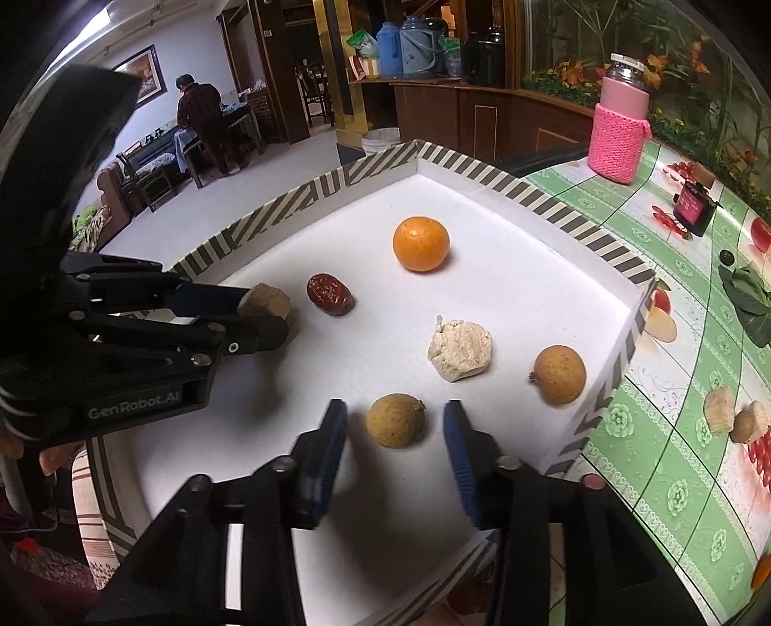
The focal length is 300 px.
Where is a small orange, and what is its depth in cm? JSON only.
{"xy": [421, 240], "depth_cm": 16.3}
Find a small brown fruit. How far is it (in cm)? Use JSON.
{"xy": [558, 372], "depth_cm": 11.7}
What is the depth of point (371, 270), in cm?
18.6
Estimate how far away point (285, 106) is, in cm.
250.8
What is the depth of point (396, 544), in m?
0.100
